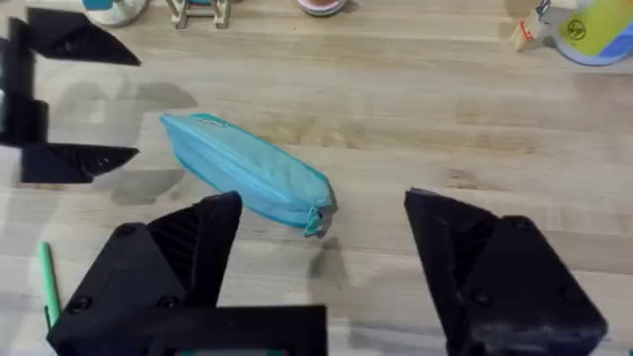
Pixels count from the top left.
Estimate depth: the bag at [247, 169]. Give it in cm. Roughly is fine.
Approximately 39cm.
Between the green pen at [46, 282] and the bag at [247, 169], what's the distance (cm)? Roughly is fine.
Best guess: 31cm.
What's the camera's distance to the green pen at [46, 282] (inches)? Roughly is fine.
About 18in.
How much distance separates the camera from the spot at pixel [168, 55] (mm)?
Roughly 559mm from the viewpoint.
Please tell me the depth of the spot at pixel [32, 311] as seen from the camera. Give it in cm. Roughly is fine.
Looks like 46cm.
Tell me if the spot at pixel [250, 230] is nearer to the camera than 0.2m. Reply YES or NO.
NO
